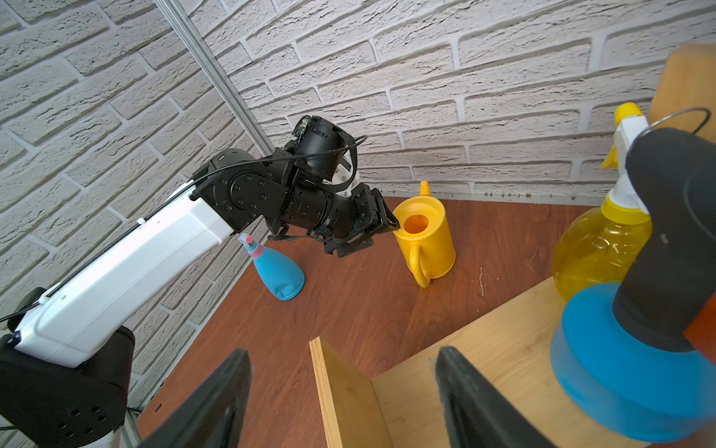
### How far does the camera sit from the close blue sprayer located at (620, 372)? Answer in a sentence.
I'd estimate 18.0 centimeters.

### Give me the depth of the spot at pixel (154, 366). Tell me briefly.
Estimated at 65.7 centimeters.

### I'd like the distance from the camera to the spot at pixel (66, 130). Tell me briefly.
Roughly 50.0 centimeters.

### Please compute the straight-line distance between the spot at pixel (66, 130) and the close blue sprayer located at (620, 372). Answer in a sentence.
It's about 86.3 centimeters.

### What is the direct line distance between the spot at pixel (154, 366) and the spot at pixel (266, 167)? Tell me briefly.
70.6 centimeters

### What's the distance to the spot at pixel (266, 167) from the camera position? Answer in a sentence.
That's 26.0 centimeters.

